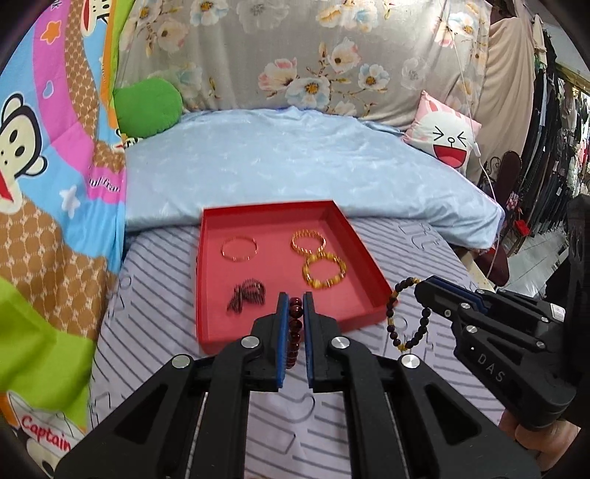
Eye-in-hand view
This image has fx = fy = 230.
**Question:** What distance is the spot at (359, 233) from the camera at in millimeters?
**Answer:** I'd estimate 434 millimeters.

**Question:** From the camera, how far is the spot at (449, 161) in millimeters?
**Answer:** Its depth is about 885 millimeters.

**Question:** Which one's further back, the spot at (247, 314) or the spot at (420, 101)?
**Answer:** The spot at (420, 101).

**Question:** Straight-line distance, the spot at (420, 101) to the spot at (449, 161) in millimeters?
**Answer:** Just about 376 millimeters.

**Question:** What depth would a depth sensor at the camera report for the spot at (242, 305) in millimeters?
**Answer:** I'd estimate 292 millimeters.

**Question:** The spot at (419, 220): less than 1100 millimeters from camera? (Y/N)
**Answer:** Y

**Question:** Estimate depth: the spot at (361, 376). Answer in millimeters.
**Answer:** Depth: 60 millimeters.

